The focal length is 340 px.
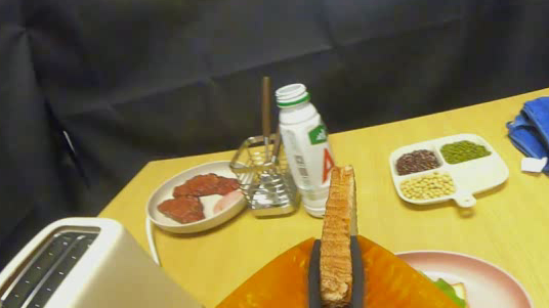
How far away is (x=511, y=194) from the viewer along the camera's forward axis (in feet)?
1.178

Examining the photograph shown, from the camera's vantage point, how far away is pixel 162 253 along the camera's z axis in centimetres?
47.2

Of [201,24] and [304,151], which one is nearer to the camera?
[304,151]

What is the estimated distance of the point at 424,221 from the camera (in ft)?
1.272

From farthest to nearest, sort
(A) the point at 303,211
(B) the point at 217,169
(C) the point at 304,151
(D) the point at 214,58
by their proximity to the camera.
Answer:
(D) the point at 214,58, (B) the point at 217,169, (A) the point at 303,211, (C) the point at 304,151

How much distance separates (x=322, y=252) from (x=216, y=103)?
0.719 metres

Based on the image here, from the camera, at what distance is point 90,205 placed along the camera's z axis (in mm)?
1050

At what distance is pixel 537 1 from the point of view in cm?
54.4

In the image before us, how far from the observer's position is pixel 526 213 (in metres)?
0.321

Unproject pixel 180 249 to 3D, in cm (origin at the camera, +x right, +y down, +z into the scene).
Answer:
(-14.3, 16.4, 47.2)

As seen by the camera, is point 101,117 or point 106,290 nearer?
point 106,290

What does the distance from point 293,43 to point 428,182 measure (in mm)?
471

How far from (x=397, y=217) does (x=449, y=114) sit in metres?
0.335

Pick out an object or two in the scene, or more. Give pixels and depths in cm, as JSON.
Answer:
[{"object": "toast slice", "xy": [338, 228], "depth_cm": 14.2}, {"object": "pink plate", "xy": [494, 283], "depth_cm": 24.0}]

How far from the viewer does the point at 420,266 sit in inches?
11.78

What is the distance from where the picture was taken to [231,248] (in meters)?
0.451

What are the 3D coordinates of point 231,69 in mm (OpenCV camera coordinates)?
(-104, -224, 761)

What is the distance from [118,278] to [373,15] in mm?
709
